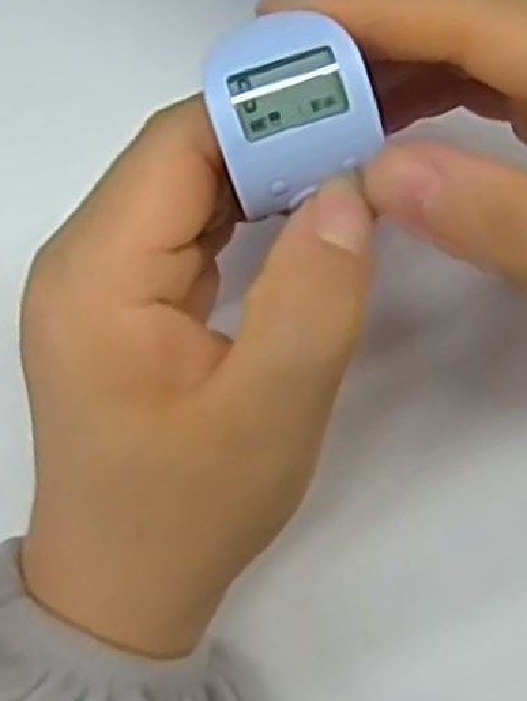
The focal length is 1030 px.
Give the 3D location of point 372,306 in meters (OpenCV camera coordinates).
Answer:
(0.031, -0.012, 0.287)

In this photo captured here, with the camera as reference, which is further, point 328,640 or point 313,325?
point 328,640

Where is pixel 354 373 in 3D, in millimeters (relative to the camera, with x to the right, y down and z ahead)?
(26, 6, 289)

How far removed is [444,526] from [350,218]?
12.3cm

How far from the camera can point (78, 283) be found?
20.1 cm

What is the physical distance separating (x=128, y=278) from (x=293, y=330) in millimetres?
35

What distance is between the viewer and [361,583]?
28.6cm

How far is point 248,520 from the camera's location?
207mm

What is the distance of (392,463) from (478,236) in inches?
4.42

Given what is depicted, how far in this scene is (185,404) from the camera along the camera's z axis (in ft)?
0.650

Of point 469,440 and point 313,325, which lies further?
point 469,440

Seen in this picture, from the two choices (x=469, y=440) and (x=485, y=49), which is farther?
(x=469, y=440)

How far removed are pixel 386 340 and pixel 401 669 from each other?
0.089 metres

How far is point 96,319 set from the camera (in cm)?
20.0

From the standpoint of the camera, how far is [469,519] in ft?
0.947

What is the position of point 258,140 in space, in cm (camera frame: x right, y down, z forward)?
(-0.1, -4.0, 19.4)

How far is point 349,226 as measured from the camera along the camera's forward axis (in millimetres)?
197

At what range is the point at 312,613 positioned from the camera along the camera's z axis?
0.284m

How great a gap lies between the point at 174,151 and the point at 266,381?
0.165ft

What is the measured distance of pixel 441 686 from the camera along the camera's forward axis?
0.927 ft
